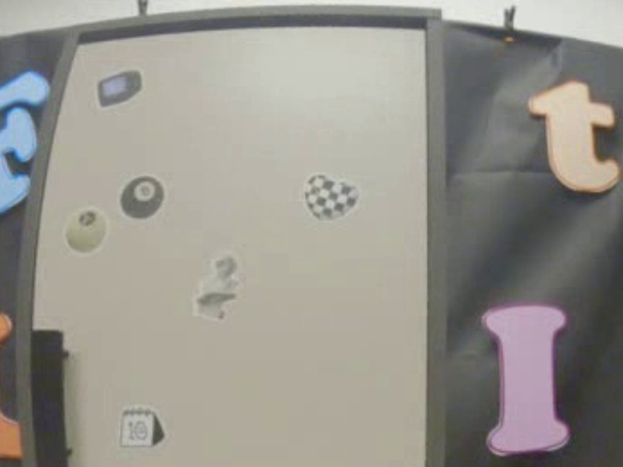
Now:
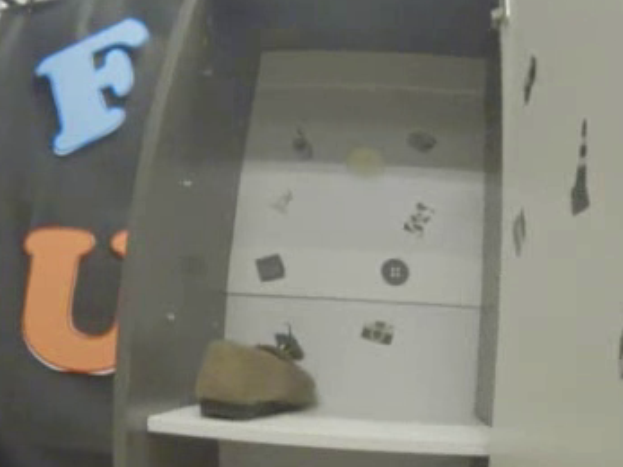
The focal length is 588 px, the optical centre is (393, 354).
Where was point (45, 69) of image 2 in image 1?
out of view
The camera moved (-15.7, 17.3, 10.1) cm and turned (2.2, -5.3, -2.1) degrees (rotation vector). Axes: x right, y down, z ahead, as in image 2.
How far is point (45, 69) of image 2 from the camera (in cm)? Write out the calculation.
Same point in image 1: out of view, so can't triangulate
Depth ≈ 96.0 cm
